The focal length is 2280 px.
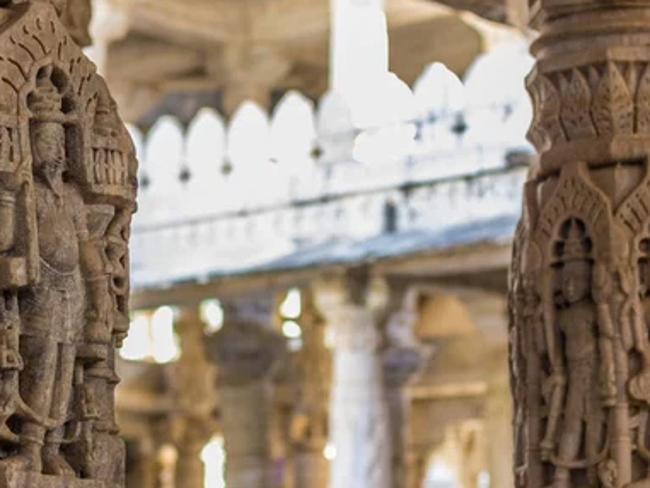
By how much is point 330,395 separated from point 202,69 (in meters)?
7.17

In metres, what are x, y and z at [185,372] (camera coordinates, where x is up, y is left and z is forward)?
(-1.48, 1.60, 26.12)

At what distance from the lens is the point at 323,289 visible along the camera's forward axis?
21959 mm

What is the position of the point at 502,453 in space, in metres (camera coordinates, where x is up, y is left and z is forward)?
(-2.37, -2.01, 25.88)

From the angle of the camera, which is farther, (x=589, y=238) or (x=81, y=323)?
(x=589, y=238)

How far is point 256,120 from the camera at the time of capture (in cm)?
2355

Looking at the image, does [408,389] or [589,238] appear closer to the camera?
[589,238]

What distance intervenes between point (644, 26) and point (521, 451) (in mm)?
1747

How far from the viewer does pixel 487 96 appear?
68.3 ft

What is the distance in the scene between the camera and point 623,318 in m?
8.69

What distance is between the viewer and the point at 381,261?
21.5 m

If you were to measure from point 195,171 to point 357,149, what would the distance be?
103 inches

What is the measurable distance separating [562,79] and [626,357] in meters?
1.19

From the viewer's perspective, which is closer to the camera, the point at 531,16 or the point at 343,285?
the point at 531,16

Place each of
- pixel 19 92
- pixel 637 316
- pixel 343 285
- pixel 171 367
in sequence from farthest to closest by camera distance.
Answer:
pixel 171 367, pixel 343 285, pixel 637 316, pixel 19 92

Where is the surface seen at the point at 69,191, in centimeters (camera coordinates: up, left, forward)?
(14, 67, 597)

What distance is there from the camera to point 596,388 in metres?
8.73

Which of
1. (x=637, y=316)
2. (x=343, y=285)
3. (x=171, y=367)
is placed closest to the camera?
(x=637, y=316)

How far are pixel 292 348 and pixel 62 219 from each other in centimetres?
1918

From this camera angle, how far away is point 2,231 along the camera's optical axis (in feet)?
18.7

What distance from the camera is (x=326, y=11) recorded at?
27398 millimetres

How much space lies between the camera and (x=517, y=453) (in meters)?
9.17

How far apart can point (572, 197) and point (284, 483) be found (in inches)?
732
